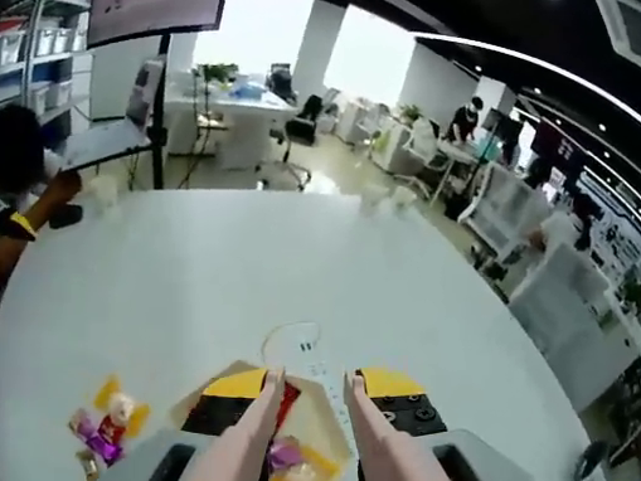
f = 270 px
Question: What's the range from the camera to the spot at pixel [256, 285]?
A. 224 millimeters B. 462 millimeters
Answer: B.

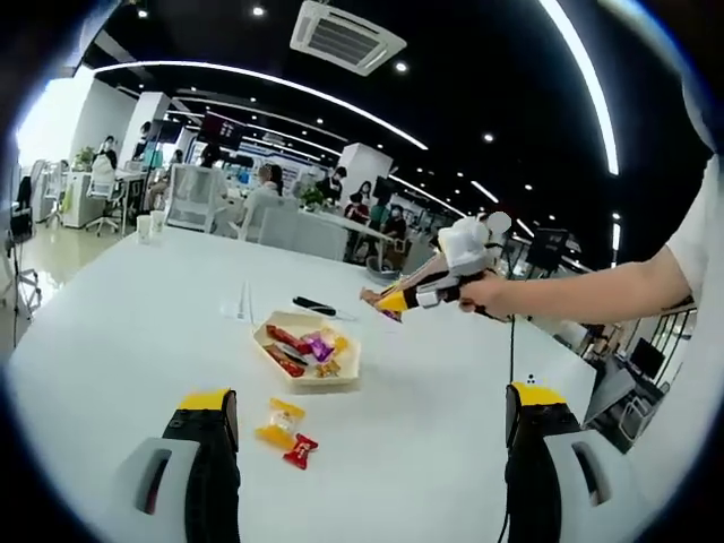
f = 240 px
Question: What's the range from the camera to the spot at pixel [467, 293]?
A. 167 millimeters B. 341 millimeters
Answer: B.

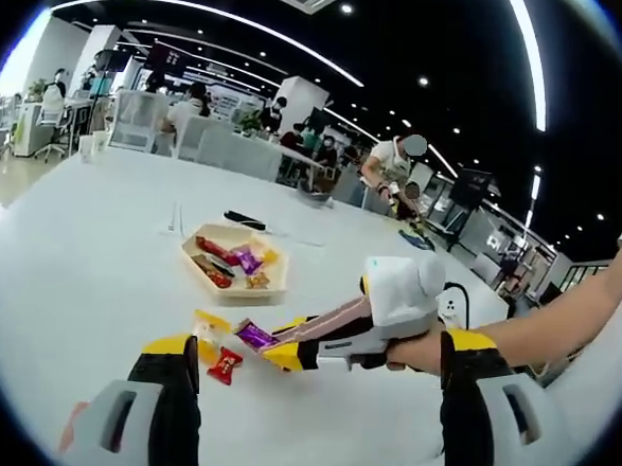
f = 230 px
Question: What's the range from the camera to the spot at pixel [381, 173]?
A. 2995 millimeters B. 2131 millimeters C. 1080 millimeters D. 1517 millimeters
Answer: D.

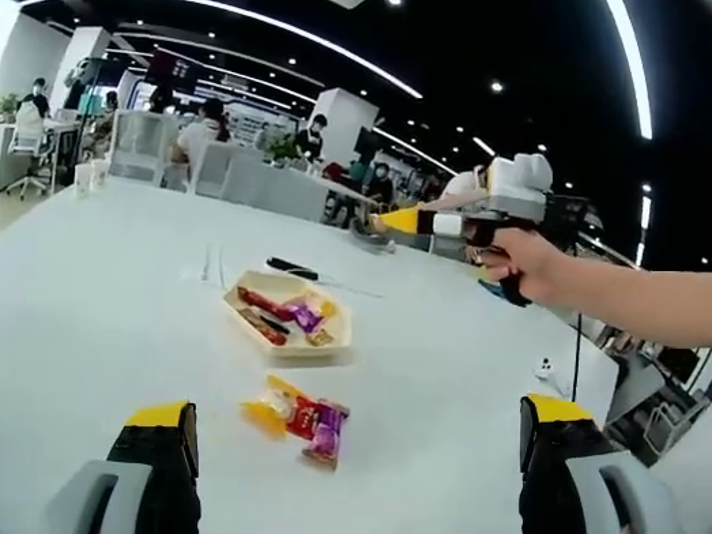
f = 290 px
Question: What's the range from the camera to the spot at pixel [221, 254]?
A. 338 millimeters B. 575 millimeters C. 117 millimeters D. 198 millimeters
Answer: B.

